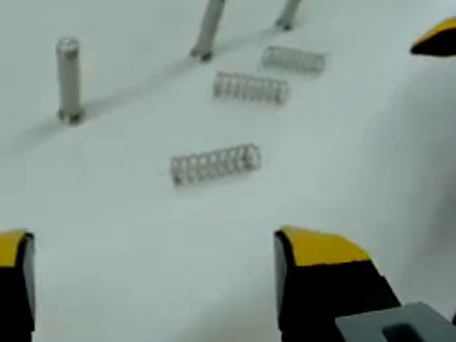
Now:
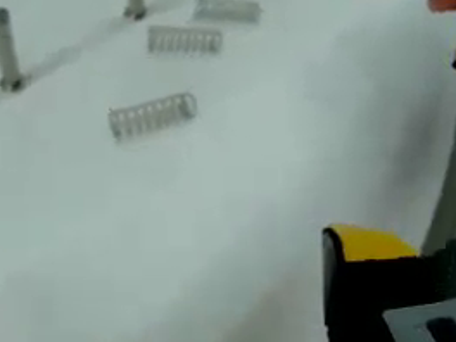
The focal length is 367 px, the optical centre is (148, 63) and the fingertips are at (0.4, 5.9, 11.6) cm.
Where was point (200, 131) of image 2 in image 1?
[261, 184]
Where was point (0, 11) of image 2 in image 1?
[70, 42]
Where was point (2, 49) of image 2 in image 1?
[66, 79]
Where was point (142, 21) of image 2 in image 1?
[209, 64]
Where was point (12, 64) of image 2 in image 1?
[74, 96]
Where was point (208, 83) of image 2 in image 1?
[271, 135]
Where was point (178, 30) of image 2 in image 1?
[245, 76]
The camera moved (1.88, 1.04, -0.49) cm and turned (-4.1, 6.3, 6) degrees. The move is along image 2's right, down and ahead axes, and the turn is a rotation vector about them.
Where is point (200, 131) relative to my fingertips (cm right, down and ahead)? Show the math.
Match in image 1: (261, 184)
Lens distortion: too large to triangulate
Depth by eye: about 22.0 cm
Right of the camera = (x - centre x) * depth / focal length = (200 - 148) * 22.0 / 367 = 3.1 cm
Down from the camera = (y - centre y) * depth / focal length = (131 - 63) * 22.0 / 367 = 4.1 cm
From the fingertips = (right, down, depth) - fingertips = (3.1, 4.1, 22.0) - (0.4, 5.9, 11.6) = (2.7, -1.8, 10.4) cm
Is that point where the fingertips would close? no
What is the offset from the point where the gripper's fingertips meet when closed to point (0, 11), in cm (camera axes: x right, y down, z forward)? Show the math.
Match in image 1: (70, 42)
Lens distortion: too large to triangulate
Depth by eye: about 18.7 cm
Right of the camera: about -8.0 cm
Down from the camera: about -2.9 cm
From the fingertips = (right, down, depth) - fingertips = (-8.0, -2.9, 18.7) - (0.4, 5.9, 11.6) = (-8.4, -8.8, 7.1) cm
Is that point where the fingertips would close? no
